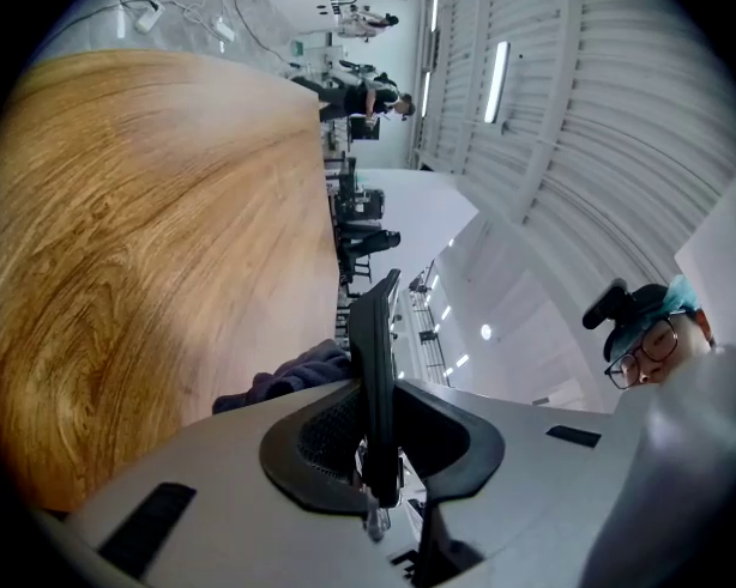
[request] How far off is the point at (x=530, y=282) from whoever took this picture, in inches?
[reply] 158.4
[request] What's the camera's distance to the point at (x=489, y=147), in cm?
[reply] 201.1
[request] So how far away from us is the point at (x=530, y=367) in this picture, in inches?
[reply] 155.3
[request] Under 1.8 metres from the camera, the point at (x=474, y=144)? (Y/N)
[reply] N
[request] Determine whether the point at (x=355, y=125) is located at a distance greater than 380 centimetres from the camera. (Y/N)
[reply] N
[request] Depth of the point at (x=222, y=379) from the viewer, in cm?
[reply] 16.1
